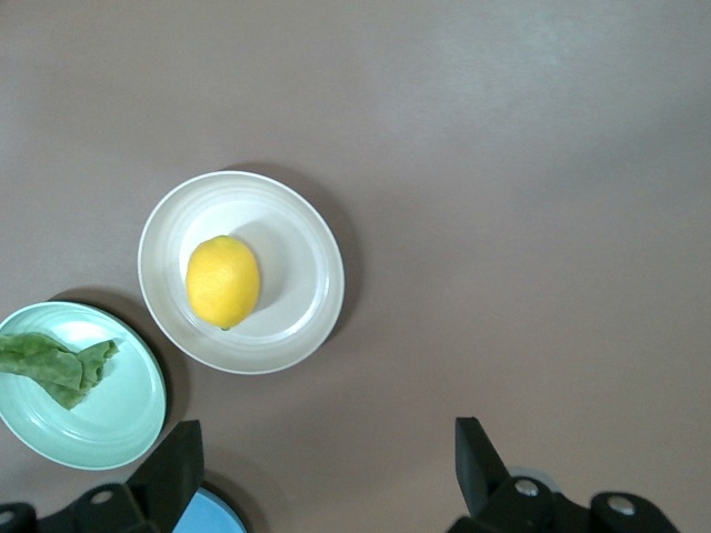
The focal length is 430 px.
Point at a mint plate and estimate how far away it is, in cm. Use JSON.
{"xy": [116, 421], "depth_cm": 47.4}
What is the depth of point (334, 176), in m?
0.392
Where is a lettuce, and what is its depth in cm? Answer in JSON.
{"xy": [50, 364], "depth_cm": 44.6}
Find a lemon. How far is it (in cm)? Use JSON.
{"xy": [223, 280], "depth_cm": 36.0}
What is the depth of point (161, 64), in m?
0.380
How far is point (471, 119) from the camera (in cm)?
36.8
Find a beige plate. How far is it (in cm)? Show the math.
Location: (303, 278)
Endpoints: (164, 197), (317, 349)
Size in the image = √((317 − 164)² + (349 − 197)²) = 216 px
Actual size ≈ 19.7 cm
Depth = focal length × actual size / size in the image = 430 × 19.7 / 216 = 39.2 cm
